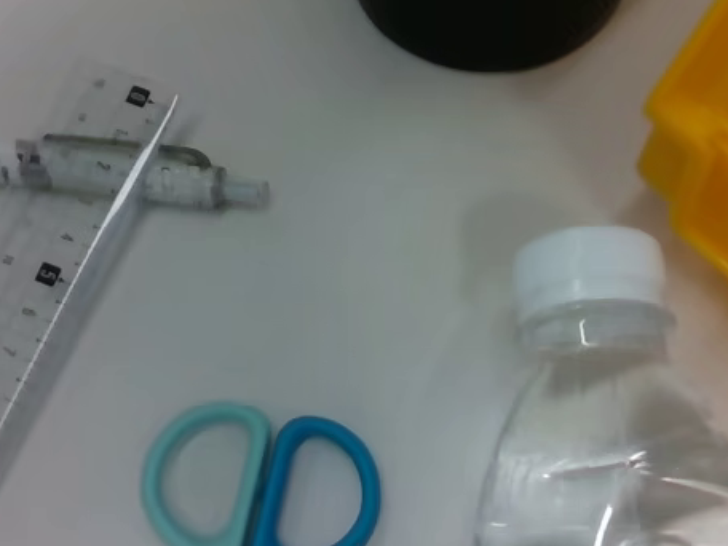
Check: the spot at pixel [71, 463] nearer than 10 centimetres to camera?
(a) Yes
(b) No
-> b
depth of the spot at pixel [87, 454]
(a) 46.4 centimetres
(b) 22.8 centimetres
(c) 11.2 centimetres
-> b
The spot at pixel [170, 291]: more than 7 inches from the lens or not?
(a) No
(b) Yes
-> b
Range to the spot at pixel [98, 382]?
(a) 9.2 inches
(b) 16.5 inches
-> a
